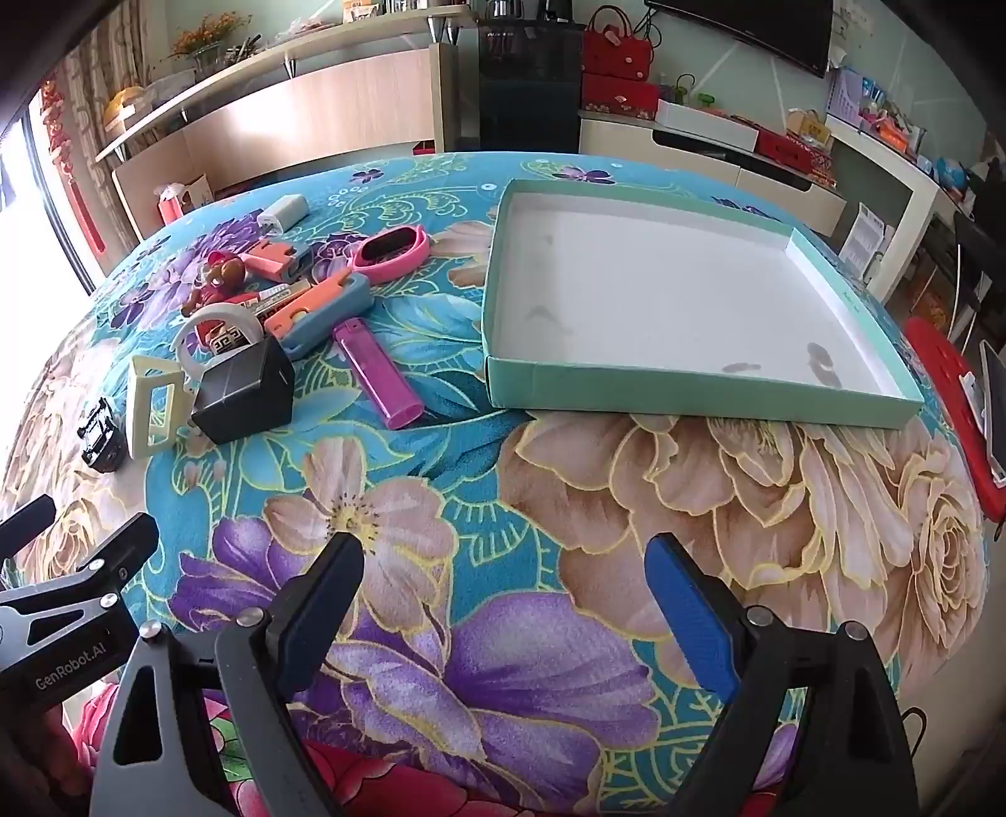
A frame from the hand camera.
<question>Let me know the depth of the shallow teal box at 691,384. Give it in centimeters. Just the number.</question>
<answer>15.0</answer>
<question>How wide should I open the fingers to get around the purple lighter at 377,371, in centimeters? Just the number.</question>
<answer>1.9</answer>
